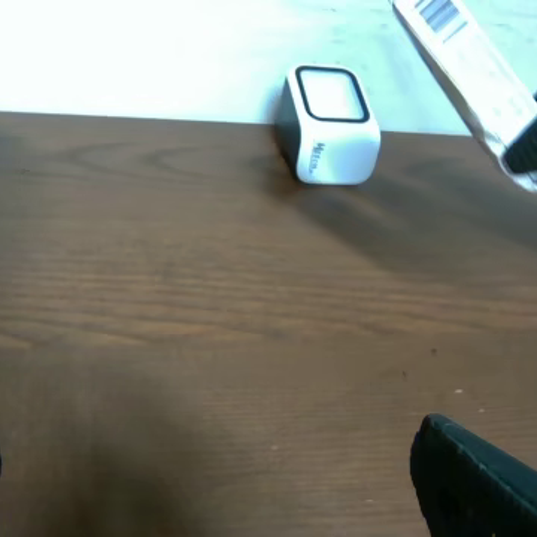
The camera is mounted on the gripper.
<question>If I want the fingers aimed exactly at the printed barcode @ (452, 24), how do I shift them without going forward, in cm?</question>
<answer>Right 12.3 centimeters, up 7.7 centimeters</answer>
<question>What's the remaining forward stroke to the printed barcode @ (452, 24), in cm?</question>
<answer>19.9 centimeters</answer>
